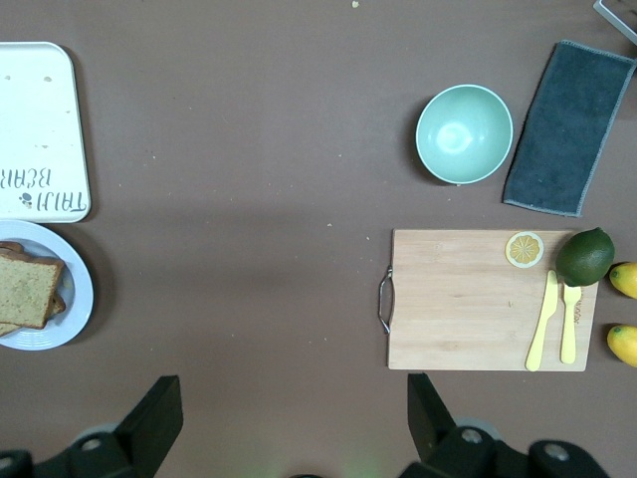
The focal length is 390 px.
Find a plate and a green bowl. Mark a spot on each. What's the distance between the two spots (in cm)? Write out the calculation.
Plate: pixel (41, 241), depth: about 59.4 cm
Green bowl: pixel (465, 124), depth: about 56.3 cm
Offset across the image: about 66.9 cm
Depth offset = 59.4 - 56.3 = 3.1 cm
Total distance = sqrt(offset across the image^2 + depth offset^2) = sqrt(66.9^2 + 3.1^2) = 67.0 cm
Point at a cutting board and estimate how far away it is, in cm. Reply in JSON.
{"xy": [465, 314], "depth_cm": 61.9}
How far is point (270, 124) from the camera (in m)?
0.581
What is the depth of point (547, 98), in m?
0.560
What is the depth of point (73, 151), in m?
0.593
